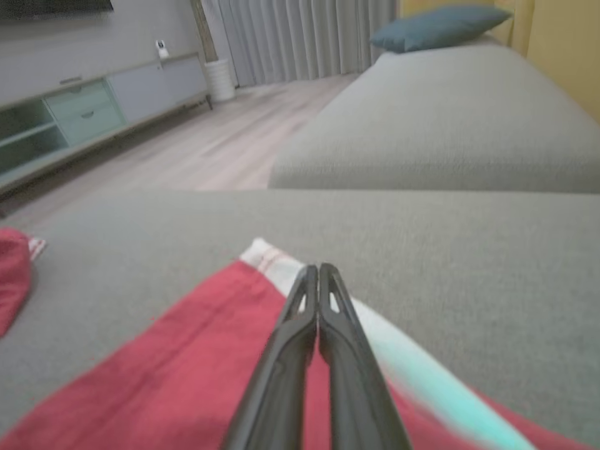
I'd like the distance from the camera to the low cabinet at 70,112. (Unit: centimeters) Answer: 193.2 cm
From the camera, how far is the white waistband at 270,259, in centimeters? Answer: 14.7 cm
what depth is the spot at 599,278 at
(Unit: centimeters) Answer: 16.4 cm
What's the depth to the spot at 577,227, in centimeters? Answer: 21.1 cm
